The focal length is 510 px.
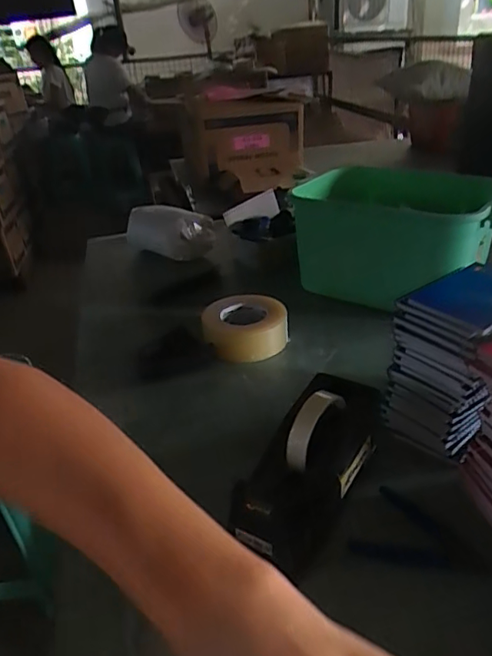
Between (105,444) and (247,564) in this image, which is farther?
(105,444)

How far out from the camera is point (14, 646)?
3.983ft

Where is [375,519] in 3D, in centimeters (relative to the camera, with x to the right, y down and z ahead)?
(13.0, 19.3, 51.6)

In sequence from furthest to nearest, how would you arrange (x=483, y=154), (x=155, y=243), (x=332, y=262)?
(x=483, y=154) → (x=155, y=243) → (x=332, y=262)

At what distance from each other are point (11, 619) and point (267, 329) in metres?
1.037

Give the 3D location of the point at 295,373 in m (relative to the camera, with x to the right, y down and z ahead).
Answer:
(0.076, 0.070, 0.784)

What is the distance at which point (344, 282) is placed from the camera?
93.8 cm

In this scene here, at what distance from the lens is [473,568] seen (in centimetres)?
49.1

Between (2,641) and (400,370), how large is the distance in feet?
3.966

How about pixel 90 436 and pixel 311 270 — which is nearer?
pixel 90 436

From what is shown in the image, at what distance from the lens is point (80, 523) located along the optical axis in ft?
0.770

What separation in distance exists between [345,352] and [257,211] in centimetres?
54.8

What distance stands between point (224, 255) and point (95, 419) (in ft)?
3.030

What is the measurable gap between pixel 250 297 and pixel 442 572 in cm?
50.4

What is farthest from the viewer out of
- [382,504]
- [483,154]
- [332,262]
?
[483,154]

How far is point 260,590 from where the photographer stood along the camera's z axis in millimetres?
196

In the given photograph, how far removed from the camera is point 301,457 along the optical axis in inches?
18.74

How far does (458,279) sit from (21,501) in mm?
500

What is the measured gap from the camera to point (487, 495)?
498 millimetres

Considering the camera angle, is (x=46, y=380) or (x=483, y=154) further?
(x=483, y=154)

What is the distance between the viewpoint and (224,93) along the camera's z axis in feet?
8.811

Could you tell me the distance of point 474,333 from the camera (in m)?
0.495

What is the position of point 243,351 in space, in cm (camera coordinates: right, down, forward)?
(-0.4, 3.6, 79.3)
